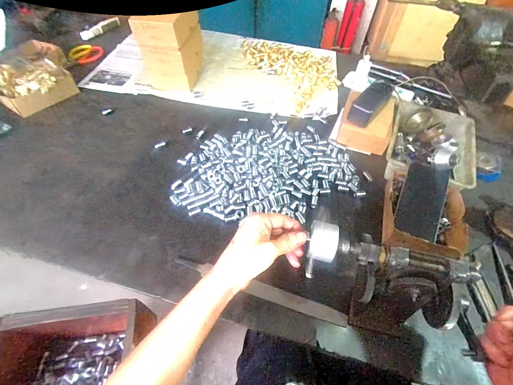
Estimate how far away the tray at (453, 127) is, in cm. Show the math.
Endpoints: (387, 149), (476, 149)
Physical span ≈ 21.7 cm
Span in pixels = 476 - 387 = 89 px
Focal length ≈ 270 px
Distance = focal length * physical span / span in pixels = 270 * 21.7 / 89 = 65.8 cm
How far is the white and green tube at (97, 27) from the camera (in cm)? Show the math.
Endpoints: (80, 38), (119, 19)
Physical span ≈ 16.3 cm
Span in pixels = sqrt((119 - 80)^2 + (38 - 19)^2) = 43 px
Distance = focal length * physical span / span in pixels = 270 * 16.3 / 43 = 102.3 cm
